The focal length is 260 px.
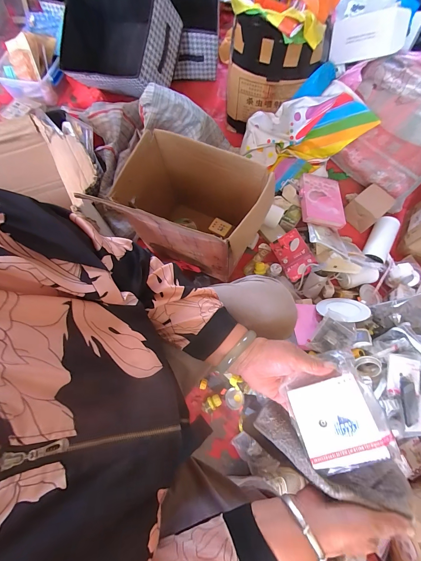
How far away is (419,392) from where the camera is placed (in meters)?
0.69

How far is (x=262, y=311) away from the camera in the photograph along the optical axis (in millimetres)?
402

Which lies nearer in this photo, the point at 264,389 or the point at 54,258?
the point at 54,258

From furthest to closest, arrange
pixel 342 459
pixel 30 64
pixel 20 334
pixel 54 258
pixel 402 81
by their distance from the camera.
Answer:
pixel 30 64 → pixel 402 81 → pixel 342 459 → pixel 54 258 → pixel 20 334

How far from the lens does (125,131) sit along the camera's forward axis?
3.337 ft

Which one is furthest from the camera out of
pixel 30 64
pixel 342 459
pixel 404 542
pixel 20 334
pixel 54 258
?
pixel 30 64

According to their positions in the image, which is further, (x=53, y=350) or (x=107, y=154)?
(x=107, y=154)

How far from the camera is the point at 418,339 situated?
2.332 ft

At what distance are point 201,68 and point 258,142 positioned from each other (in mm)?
554

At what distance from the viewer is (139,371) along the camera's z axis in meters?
0.27

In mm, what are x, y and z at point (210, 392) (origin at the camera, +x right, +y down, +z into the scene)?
(1, 341, 790)

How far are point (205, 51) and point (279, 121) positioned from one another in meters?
0.53

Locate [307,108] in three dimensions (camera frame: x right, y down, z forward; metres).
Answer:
(0.354, -0.624, 0.947)

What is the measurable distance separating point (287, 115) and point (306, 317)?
75.2 cm

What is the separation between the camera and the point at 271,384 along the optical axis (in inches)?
14.05

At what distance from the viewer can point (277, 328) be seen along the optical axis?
1.327 feet

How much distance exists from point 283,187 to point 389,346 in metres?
0.62

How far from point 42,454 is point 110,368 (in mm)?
317

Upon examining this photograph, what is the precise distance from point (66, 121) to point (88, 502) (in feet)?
3.66

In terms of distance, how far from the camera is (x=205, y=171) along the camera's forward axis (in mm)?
735

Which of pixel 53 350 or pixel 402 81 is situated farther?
pixel 402 81

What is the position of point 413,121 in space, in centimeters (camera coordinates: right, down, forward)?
(68.3, -53.4, 87.4)

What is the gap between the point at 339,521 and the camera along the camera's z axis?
291mm
